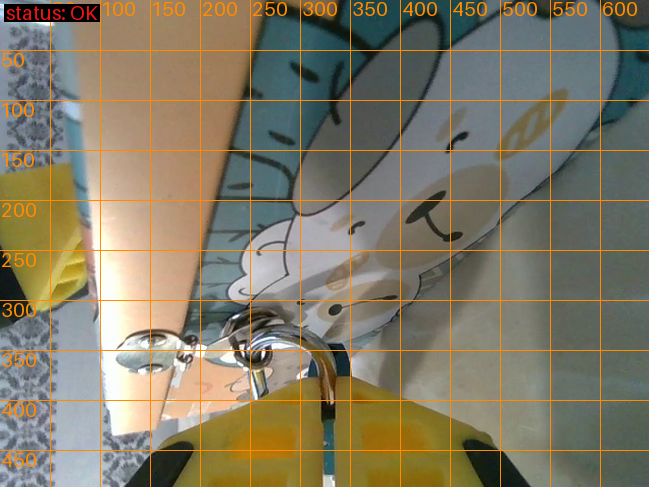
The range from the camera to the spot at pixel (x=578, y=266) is 6.6 centimeters.
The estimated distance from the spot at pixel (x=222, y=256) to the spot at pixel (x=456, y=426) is 4.9 centimeters.
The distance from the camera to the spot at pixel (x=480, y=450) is 6.1 centimeters.
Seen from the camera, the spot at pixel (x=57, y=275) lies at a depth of 14.9 centimeters.
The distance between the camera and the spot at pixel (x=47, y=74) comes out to 61.7 centimeters.
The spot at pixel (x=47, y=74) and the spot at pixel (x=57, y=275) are 64.1 centimeters apart.
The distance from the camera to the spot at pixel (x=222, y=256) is 6.7 centimeters.
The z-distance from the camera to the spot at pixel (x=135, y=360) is 8.2 centimeters.
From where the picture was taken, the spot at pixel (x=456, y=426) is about 6.8 centimeters away.
